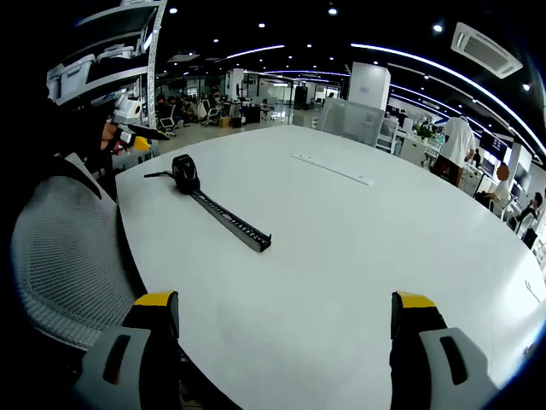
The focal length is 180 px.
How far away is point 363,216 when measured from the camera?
0.39 metres

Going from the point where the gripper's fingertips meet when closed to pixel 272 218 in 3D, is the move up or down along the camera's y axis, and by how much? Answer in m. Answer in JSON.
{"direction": "up", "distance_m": 0.046}

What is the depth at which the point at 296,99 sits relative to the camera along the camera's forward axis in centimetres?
547.2

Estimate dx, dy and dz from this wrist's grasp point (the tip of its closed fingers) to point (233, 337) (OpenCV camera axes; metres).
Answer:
(-0.059, 0.089, 0.045)

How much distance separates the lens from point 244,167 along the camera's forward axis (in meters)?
0.54

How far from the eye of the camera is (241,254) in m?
0.28

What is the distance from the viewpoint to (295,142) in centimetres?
83.5

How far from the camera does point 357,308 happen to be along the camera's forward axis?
208 millimetres

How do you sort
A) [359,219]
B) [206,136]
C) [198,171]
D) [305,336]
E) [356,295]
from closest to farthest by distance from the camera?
[305,336], [356,295], [359,219], [198,171], [206,136]

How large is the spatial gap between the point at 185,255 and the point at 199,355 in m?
0.16

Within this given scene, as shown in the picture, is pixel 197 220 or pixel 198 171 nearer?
pixel 197 220

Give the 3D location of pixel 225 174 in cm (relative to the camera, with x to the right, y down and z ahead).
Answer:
(-15.6, -10.3, 50.0)

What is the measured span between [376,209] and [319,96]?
20.871 feet

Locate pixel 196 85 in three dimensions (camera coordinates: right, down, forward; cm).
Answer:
(-305.5, -457.7, 498.8)

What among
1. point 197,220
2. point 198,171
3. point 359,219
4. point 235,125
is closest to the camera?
point 197,220

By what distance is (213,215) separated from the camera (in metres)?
0.34

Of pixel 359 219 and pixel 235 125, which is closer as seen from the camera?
pixel 359 219

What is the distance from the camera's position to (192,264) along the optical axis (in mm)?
249

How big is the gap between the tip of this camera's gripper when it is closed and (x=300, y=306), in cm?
11.1

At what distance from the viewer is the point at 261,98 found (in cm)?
545.9

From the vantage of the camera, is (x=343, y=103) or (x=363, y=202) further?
(x=343, y=103)

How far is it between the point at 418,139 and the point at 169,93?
738.9cm

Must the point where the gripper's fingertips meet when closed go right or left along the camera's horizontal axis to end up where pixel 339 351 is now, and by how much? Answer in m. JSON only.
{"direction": "right", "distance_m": 0.067}

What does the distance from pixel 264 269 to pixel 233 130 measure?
445.1 cm

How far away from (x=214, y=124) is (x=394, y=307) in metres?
5.52

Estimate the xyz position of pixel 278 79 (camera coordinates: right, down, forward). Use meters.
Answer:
(-0.041, -4.797, 5.419)

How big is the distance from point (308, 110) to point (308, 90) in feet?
2.81
